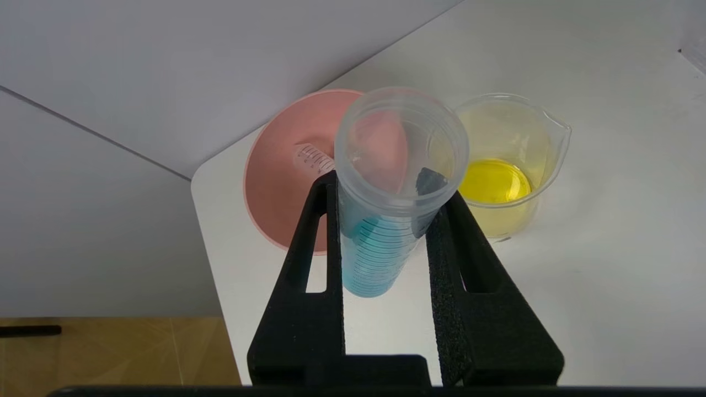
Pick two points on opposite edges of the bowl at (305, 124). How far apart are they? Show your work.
Real size ≈ 13.4 cm
Opposite edges: (256, 226), (322, 91)
Size in pixels = √((322 − 256)² + (226 − 91)²) = 150 px
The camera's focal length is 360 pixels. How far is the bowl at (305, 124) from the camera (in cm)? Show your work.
Depth = focal length × real size / size in pixels = 360 × 13.4 / 150 = 32.2 cm
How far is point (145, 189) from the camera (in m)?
0.441
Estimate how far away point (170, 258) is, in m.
0.619
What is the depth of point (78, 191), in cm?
39.8
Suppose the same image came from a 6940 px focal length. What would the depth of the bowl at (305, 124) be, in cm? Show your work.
Depth = focal length × real size / size in pixels = 6940 × 13.4 / 150 = 620.0 cm
